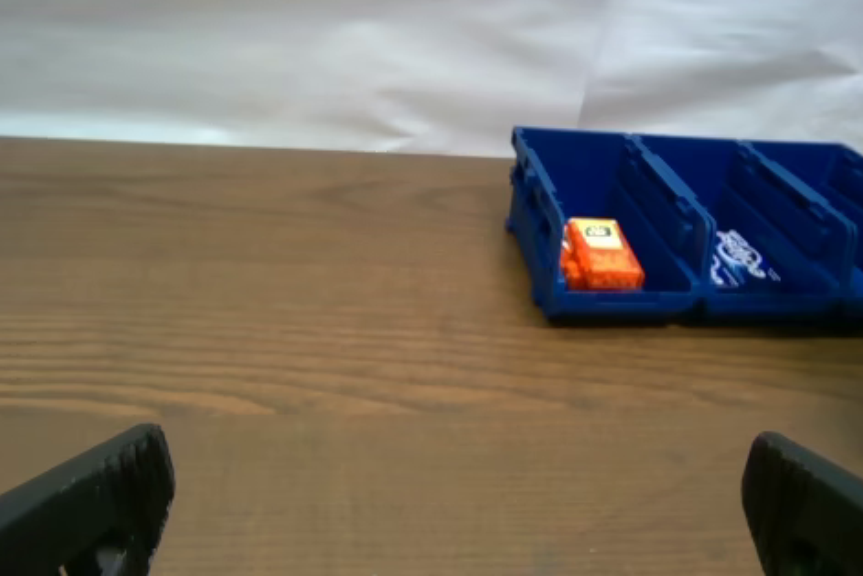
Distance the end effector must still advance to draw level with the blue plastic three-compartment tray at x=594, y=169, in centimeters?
About 41.5 cm
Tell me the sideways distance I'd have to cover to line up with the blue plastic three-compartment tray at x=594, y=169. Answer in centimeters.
9.9 cm right
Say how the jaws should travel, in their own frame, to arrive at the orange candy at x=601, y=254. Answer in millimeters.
85 mm right / 105 mm down / 283 mm forward
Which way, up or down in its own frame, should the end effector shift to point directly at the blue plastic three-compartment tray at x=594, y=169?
Down
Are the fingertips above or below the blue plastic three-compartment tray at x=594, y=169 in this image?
Below
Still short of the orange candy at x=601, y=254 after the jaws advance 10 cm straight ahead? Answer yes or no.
Yes
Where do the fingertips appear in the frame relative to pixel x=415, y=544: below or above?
Above
